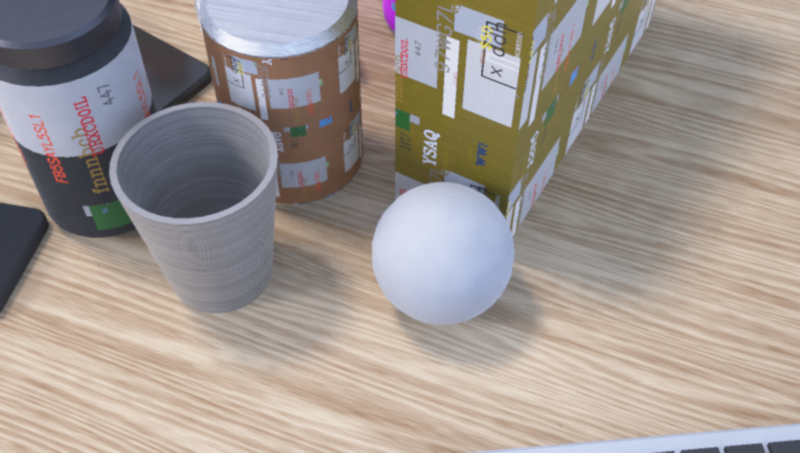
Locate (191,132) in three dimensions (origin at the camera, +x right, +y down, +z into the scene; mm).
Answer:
(-98, -44, 427)

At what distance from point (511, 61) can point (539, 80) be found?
0.03 meters

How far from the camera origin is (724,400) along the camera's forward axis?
41.7 cm

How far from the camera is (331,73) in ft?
1.39

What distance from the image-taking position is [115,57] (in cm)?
39.8

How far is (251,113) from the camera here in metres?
0.41

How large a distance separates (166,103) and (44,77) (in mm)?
141

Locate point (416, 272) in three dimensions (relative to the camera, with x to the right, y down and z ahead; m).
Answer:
(0.007, 0.020, 0.397)

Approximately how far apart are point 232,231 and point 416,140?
103 mm

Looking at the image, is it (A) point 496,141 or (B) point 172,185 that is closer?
(A) point 496,141

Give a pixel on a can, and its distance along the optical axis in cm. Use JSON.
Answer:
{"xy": [293, 85], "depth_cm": 41.9}

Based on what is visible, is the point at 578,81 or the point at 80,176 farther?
the point at 578,81

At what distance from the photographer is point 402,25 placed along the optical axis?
39.0 cm

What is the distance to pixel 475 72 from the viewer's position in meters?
0.39

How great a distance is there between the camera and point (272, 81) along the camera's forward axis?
16.37 inches

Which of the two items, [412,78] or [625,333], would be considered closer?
[412,78]

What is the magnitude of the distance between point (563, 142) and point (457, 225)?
12.5 centimetres

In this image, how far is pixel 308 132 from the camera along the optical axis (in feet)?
1.46

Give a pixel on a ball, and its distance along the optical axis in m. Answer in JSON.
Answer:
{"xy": [442, 253], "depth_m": 0.394}
